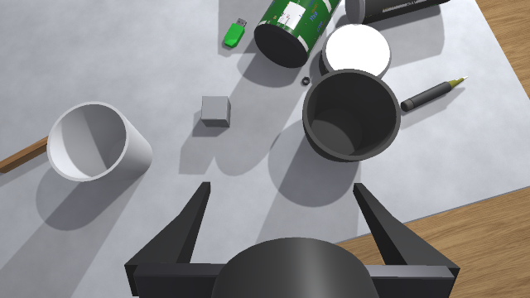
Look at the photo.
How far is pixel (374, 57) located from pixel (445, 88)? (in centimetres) 10
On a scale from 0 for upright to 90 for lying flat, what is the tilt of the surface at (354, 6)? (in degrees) 0
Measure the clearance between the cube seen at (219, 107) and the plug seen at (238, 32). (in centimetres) 8
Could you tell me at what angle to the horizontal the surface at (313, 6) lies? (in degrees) 29
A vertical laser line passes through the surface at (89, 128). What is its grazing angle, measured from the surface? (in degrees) 9
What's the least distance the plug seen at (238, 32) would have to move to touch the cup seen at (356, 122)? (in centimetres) 14
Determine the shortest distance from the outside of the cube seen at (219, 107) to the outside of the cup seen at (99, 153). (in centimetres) 7
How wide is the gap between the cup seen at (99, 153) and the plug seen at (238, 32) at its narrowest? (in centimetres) 16
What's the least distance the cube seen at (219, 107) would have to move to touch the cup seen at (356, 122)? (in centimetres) 9
